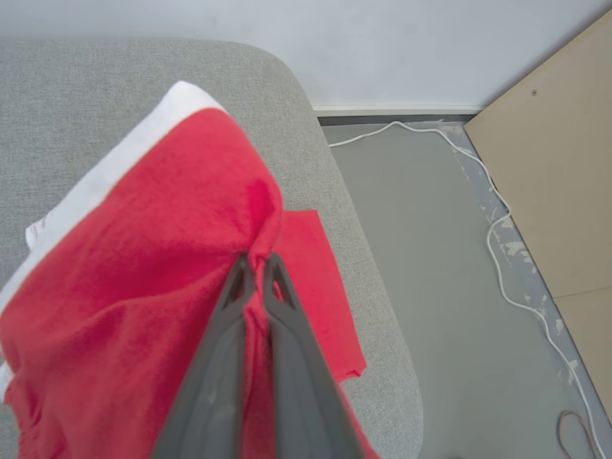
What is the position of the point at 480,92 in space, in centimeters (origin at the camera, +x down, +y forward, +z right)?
(-37.4, 89.9, 47.4)

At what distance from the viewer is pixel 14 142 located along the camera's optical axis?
20.9 cm

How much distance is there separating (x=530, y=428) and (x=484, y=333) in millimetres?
196

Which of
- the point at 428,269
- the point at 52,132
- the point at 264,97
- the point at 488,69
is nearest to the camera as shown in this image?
the point at 52,132

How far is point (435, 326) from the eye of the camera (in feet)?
2.12

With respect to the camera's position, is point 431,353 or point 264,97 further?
point 431,353

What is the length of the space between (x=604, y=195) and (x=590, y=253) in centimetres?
13.0

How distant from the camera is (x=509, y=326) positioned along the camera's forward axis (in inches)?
28.26

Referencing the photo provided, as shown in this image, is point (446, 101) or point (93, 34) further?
point (446, 101)

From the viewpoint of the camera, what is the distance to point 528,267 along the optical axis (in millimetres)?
810

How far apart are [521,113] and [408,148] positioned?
0.32 meters

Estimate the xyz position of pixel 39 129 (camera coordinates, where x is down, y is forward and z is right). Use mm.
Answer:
(-79, 221, -210)

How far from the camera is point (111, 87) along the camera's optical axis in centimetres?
26.4

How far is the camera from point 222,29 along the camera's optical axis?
46.6 cm

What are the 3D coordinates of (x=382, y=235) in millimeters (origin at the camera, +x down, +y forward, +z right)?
(13, 682, 160)

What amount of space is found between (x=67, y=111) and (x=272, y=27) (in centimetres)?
37.3

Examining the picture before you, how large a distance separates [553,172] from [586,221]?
0.13 metres

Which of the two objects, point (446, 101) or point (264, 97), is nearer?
point (264, 97)

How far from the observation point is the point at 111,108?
25.4 cm

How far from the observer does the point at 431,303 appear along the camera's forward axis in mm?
663

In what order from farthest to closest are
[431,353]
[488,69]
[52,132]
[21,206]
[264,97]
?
[488,69] → [431,353] → [264,97] → [52,132] → [21,206]

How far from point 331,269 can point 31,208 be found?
0.23 meters

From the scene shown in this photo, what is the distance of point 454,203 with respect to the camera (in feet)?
2.62
